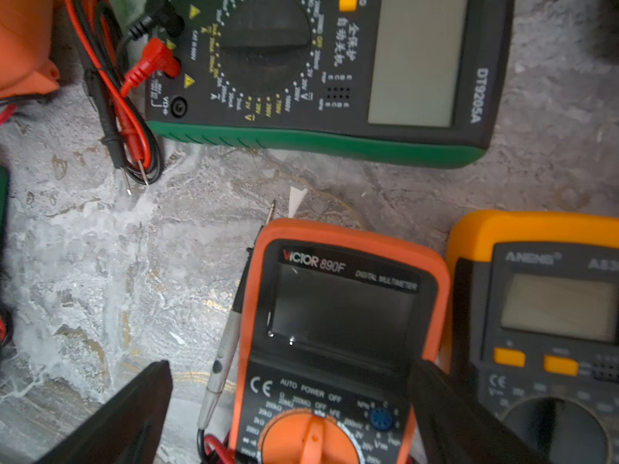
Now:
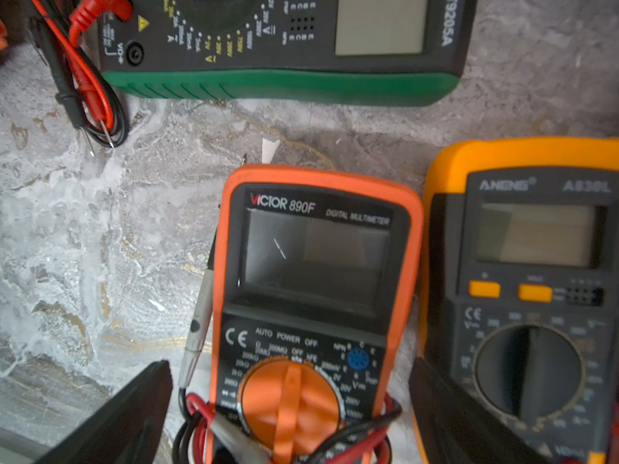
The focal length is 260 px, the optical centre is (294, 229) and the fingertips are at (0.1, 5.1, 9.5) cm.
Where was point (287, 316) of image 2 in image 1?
[312, 370]
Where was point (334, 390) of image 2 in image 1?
[355, 448]
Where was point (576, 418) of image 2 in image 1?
out of view
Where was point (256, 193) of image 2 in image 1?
[288, 250]
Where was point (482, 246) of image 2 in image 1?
[507, 314]
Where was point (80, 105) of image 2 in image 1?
[122, 147]
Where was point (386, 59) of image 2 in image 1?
[416, 129]
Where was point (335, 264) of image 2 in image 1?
[362, 323]
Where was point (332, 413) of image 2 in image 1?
out of view
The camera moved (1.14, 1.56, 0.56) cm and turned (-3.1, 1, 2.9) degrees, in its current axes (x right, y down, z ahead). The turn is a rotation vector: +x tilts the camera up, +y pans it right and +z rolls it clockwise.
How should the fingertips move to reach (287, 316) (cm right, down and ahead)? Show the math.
Same point in image 1: (312, 370)
Lens distortion: small, but non-square pixels can throw off triangulation
Estimated depth ≈ 10.7 cm
Right of the camera ≈ -0.3 cm
Down from the camera ≈ 3.3 cm
From the fingertips = (right, down, depth) − fingertips = (-0.3, 3.3, 10.7) − (0.1, 5.1, 9.5) = (-0.4, -1.8, 1.2) cm
Is that point where the fingertips would close? no
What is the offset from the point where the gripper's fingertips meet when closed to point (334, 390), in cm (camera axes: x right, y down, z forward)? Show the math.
Same point in image 1: (355, 448)
Lens distortion: small, but non-square pixels can throw off triangulation
Estimated depth ≈ 10.7 cm
Right of the camera ≈ 1.7 cm
Down from the camera ≈ 6.2 cm
From the fingertips = (right, down, depth) − fingertips = (1.7, 6.2, 10.7) − (0.1, 5.1, 9.5) = (1.6, 1.1, 1.2) cm
Is that point where the fingertips would close? maybe
